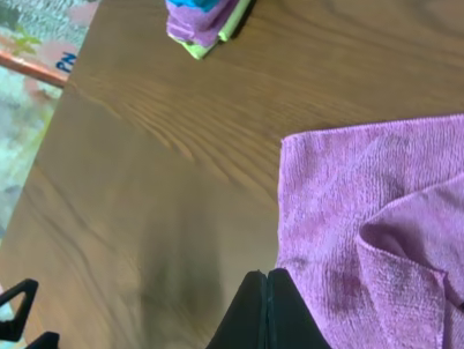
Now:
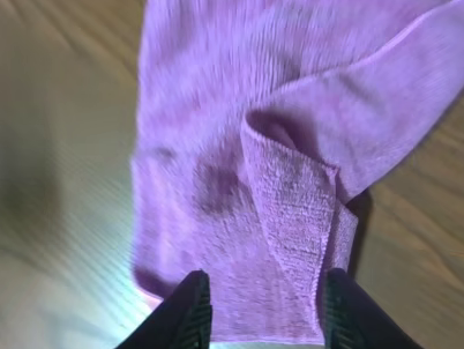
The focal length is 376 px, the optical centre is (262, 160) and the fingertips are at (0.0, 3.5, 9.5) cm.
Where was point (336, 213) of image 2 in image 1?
[448, 314]
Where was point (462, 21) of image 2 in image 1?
out of view
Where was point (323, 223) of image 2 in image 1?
[435, 323]
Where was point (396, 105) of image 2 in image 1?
out of view
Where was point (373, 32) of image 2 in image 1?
out of view
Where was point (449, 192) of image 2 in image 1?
out of view
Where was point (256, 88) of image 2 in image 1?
[368, 205]
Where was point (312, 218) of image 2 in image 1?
[424, 317]
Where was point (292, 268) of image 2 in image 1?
out of view
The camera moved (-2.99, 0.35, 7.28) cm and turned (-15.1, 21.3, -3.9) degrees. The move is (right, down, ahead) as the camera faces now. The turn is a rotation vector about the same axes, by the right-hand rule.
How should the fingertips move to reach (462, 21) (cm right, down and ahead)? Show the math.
In image 1: out of view, so can't triangulate
Depth by eye: about 23.9 cm
Right of the camera: about 12.9 cm
Down from the camera: about -8.9 cm
Offset = (right, down, depth) - fingertips = (12.9, -8.9, 23.9) - (0.0, 3.5, 9.5) = (12.9, -12.4, 14.4) cm
Would closing now pinch that exact spot? no
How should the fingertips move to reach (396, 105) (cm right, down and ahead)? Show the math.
In image 1: out of view, so can't triangulate
Depth by eye: about 25.1 cm
Right of the camera = (x - centre x) * depth / focal length = (396 - 262) * 25.1 / 376 = 8.9 cm
Down from the camera = (y - centre y) * depth / focal length = (105 - 160) * 25.1 / 376 = -3.7 cm
Offset = (right, down, depth) - fingertips = (8.9, -3.7, 25.1) - (0.0, 3.5, 9.5) = (8.9, -7.2, 15.6) cm
Would closing now pinch that exact spot? no
